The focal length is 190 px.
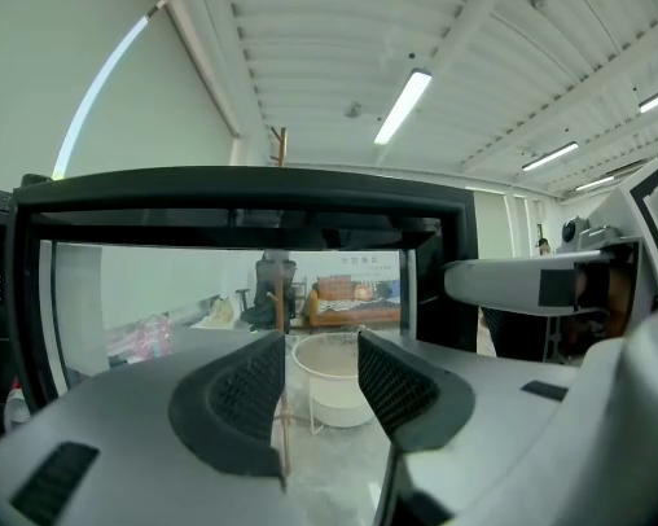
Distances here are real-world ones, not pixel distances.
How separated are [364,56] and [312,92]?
0.737m

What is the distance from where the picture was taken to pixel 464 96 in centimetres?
155.8

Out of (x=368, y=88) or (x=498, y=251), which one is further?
(x=498, y=251)

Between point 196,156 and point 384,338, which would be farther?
point 196,156

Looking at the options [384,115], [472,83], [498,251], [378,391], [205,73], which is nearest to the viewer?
[378,391]

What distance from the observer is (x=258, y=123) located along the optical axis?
2.116m

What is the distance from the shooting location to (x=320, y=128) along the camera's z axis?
2441mm

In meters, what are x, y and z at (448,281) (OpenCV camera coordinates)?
(0.071, 0.013, 0.107)

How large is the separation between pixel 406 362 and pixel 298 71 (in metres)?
2.420

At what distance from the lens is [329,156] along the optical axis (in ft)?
10.226

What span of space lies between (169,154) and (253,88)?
138.6cm

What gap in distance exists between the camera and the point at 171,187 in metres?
0.082

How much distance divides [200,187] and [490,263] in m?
0.156

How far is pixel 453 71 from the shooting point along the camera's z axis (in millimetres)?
1246

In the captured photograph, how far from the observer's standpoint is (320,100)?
186.9 centimetres

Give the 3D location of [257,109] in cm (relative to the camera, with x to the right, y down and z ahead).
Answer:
(-90.5, -189.9, 190.5)

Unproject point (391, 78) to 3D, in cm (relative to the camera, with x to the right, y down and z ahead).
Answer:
(69.3, -192.6, 148.0)

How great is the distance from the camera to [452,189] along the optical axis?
111mm

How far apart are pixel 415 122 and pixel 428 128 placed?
282 millimetres

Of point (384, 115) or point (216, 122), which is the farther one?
point (384, 115)

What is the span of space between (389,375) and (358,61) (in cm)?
233.8

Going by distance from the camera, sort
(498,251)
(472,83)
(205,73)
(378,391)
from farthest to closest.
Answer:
1. (498,251)
2. (472,83)
3. (205,73)
4. (378,391)

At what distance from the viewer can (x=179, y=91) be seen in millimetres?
864
